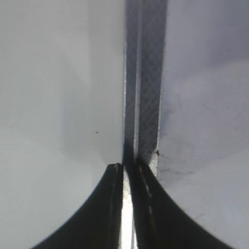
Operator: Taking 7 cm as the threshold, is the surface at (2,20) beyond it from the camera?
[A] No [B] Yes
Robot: B
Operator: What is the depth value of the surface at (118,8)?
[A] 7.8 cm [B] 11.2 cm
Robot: B
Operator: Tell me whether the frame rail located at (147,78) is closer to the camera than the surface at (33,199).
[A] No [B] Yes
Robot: B
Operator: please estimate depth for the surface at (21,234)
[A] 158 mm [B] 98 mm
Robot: A
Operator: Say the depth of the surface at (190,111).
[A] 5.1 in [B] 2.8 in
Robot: A
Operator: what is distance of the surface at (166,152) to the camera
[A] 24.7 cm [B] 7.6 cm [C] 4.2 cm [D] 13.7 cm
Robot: D
